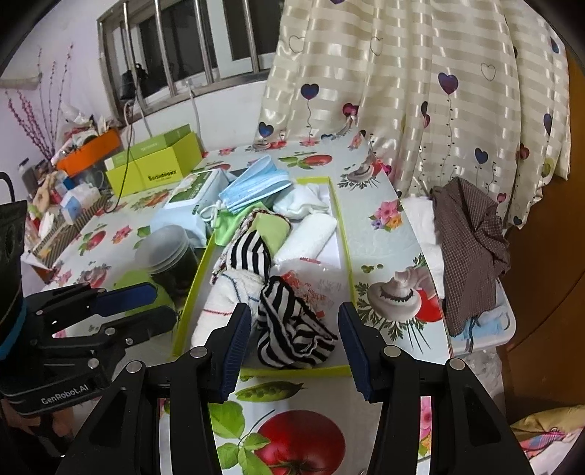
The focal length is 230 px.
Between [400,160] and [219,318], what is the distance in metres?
0.585

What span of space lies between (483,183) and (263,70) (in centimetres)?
71.9

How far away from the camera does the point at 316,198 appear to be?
0.274 m

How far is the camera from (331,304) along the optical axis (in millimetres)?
188

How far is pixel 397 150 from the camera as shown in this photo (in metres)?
0.542

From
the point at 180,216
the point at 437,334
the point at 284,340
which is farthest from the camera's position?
the point at 180,216

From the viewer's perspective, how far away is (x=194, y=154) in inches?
22.49

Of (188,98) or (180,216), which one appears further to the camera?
(188,98)

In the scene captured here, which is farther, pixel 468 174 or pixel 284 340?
pixel 468 174

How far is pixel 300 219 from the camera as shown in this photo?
0.933 ft

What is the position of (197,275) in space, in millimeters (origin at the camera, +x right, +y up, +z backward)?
(-101, -40, -223)

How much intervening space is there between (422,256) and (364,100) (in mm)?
440

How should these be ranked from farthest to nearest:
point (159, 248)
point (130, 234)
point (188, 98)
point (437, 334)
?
point (188, 98) > point (130, 234) > point (159, 248) > point (437, 334)

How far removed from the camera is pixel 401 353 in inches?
2.80

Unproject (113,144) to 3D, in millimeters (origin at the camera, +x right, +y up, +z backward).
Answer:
(-645, 350, -581)

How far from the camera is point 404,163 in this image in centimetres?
52.7

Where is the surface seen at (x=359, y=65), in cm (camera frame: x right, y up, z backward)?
(15.5, 40.6, -40.1)

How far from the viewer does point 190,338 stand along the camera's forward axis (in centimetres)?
17.7

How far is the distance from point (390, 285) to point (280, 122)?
0.503 metres

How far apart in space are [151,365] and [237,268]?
0.143 m

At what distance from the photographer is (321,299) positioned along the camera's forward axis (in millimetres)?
192

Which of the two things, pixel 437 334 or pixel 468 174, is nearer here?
pixel 437 334

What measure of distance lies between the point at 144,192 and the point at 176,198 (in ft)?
1.085
